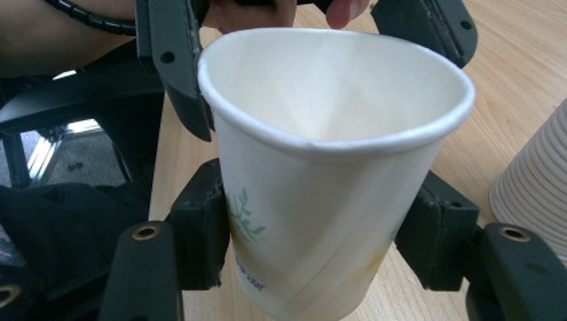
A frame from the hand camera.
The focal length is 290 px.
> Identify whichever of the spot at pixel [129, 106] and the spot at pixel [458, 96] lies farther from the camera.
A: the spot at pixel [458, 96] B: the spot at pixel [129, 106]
B
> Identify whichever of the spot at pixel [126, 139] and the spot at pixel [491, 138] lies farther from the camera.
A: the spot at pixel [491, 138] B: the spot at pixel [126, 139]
B
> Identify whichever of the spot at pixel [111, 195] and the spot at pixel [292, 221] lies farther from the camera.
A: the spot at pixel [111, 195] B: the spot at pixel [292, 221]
A
